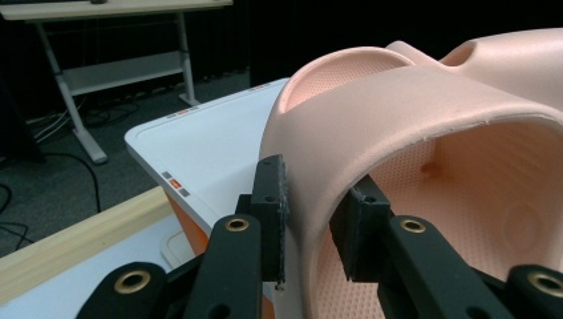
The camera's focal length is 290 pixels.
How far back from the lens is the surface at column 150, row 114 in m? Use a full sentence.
From the lens, the surface at column 150, row 114 is about 2.01m away.
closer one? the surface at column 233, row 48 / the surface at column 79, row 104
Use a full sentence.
In the depth comparison of the surface at column 233, row 48 and the surface at column 79, row 104, the closer one is the surface at column 79, row 104.
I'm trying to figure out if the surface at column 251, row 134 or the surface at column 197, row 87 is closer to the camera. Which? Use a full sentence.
In the comparison between the surface at column 251, row 134 and the surface at column 197, row 87, the closer to the camera is the surface at column 251, row 134.
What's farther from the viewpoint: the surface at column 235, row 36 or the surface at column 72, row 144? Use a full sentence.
Comparing how far the surface at column 235, row 36 and the surface at column 72, row 144 are from the camera, the farther is the surface at column 235, row 36.
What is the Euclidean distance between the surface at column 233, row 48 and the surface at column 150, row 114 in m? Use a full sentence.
The segment joining the surface at column 233, row 48 and the surface at column 150, row 114 has a length of 0.99m.
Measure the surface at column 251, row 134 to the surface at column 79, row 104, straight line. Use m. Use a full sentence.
A straight line from the surface at column 251, row 134 to the surface at column 79, row 104 would be 2.05m long.
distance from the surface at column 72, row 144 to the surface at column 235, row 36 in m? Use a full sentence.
The estimated distance from the surface at column 235, row 36 to the surface at column 72, row 144 is 1.54m.
